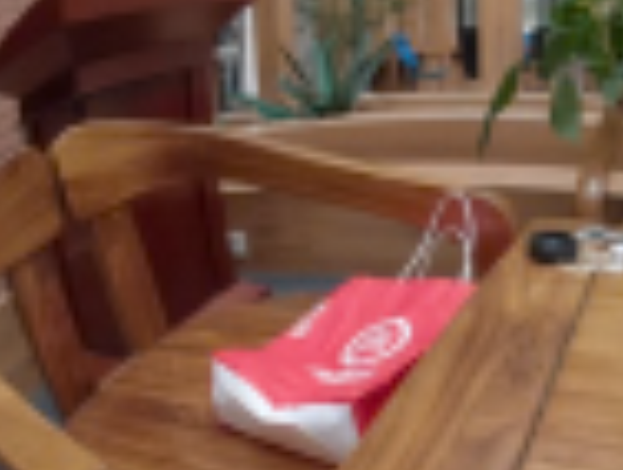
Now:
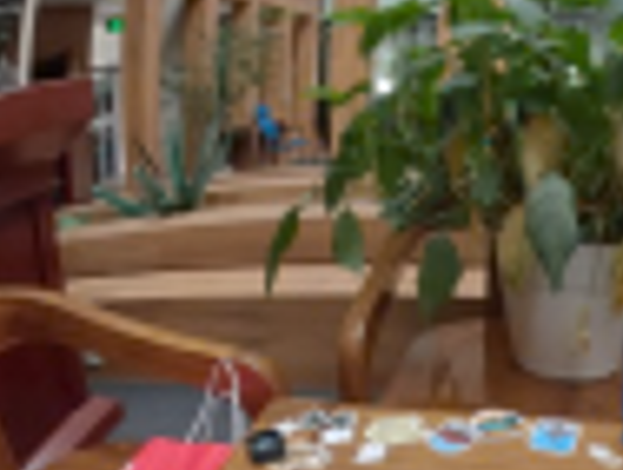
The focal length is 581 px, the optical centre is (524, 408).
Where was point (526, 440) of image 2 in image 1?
out of view
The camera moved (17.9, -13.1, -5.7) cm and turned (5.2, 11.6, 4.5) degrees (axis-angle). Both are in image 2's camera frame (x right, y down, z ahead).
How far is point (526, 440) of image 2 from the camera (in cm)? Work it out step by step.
In image 1: out of view, so can't triangulate
Depth ≈ 61.2 cm
